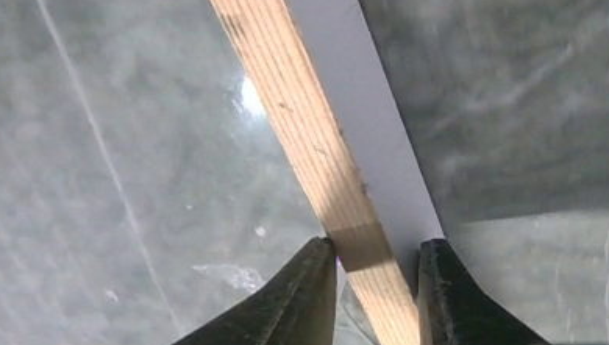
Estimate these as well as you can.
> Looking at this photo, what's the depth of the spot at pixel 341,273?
It's about 18.8cm away.
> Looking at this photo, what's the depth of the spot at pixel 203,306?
It's about 24.0cm away.
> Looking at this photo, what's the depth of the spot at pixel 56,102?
It's about 20.0cm away.
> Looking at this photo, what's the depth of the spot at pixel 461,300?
It's about 10.0cm away.
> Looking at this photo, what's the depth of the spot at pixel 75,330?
It's about 30.9cm away.
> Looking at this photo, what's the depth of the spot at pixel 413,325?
It's about 15.4cm away.
